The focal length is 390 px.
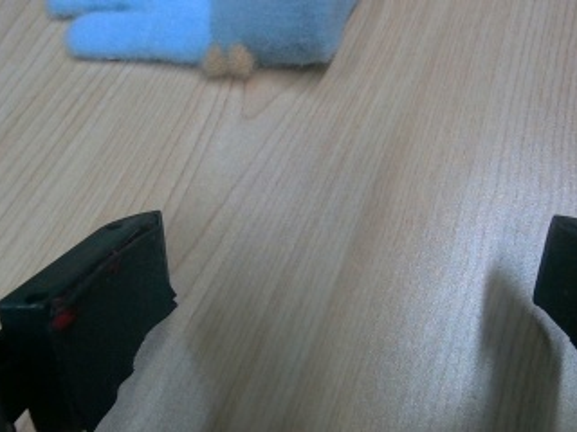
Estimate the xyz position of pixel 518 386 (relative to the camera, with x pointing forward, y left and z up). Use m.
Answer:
(0.090, -0.056, -0.041)

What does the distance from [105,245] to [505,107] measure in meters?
0.123

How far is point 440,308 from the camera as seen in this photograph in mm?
100

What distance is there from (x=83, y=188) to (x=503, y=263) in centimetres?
12.9

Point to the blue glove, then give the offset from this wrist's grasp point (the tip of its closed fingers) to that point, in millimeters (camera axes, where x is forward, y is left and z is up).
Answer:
(206, 36), offset (26, 46, 70)

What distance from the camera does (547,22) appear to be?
0.136 m

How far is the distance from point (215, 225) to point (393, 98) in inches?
2.85

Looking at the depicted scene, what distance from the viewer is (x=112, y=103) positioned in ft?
0.475

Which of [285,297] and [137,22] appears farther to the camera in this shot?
[137,22]

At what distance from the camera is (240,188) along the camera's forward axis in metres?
0.123

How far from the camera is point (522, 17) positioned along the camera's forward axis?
13.8cm

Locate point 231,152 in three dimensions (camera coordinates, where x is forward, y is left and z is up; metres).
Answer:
(0.129, 0.018, 0.021)

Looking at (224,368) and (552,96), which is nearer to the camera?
(224,368)

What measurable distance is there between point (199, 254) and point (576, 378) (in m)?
0.103

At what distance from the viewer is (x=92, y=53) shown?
15.3 cm

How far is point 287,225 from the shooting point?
115mm

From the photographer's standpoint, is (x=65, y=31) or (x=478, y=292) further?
(x=65, y=31)

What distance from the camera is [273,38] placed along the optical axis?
130 millimetres
